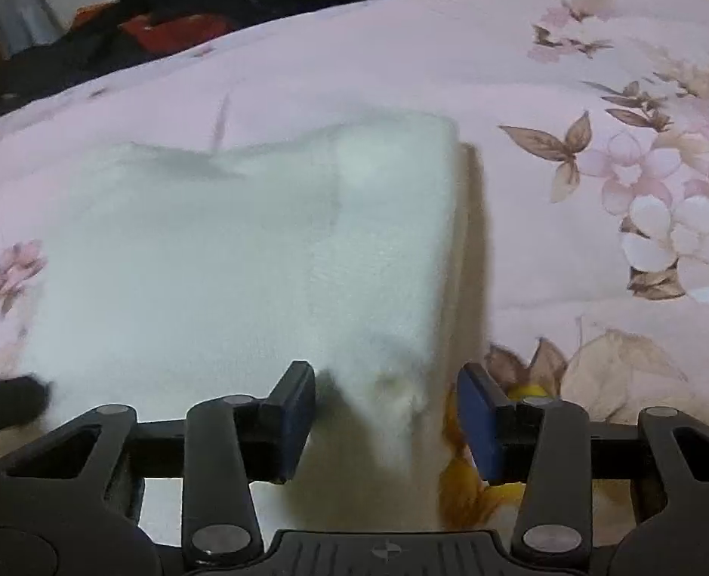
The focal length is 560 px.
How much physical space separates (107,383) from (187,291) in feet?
0.164

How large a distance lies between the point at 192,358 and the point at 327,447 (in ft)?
0.179

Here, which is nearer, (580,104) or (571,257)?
(571,257)

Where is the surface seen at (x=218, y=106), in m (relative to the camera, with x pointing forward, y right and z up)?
(0.374, -0.097, 0.126)

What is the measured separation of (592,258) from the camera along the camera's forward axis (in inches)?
8.75

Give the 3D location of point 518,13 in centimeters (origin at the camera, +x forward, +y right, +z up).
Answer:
(36.1, 11.7, 19.7)

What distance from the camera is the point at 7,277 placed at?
0.312 m

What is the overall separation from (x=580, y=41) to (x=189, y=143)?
0.267 meters

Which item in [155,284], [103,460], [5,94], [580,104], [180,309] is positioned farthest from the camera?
[5,94]

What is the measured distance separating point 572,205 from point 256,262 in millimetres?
144

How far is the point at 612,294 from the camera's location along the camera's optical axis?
20.8 cm

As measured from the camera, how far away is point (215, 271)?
21.2cm

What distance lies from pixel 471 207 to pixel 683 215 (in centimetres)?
10.0

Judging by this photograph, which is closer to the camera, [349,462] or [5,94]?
[349,462]

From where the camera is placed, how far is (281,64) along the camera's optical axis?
390 millimetres

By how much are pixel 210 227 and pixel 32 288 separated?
15.1cm

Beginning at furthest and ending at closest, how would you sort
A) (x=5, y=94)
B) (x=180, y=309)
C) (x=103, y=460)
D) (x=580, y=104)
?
(x=5, y=94) → (x=580, y=104) → (x=180, y=309) → (x=103, y=460)

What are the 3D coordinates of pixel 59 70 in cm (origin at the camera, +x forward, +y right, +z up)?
(103.0, -64.5, 45.0)

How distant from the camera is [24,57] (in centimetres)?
105.3

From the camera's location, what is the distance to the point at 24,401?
0.641 ft

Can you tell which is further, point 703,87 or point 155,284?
point 703,87

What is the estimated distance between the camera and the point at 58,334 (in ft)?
0.667

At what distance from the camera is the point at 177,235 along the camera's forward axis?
9.13 inches
